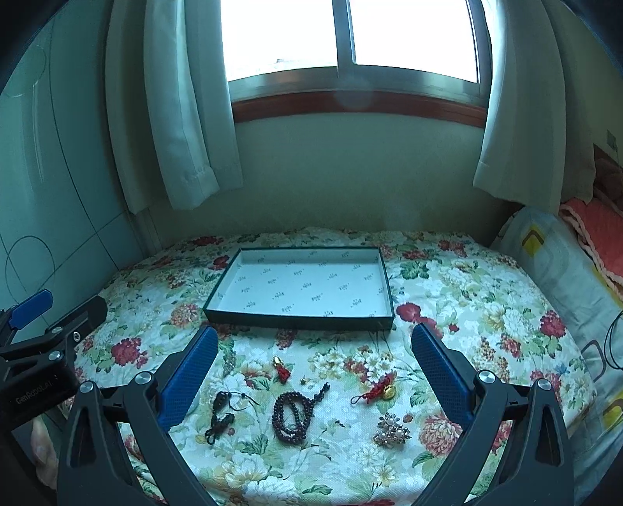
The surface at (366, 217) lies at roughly 738 millimetres from the camera.
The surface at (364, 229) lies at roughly 756 millimetres from the camera.
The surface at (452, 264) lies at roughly 504 millimetres from the camera.
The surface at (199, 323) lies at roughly 408 millimetres from the camera.
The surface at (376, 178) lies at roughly 671 millimetres from the camera.
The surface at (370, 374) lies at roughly 309 millimetres from the camera.
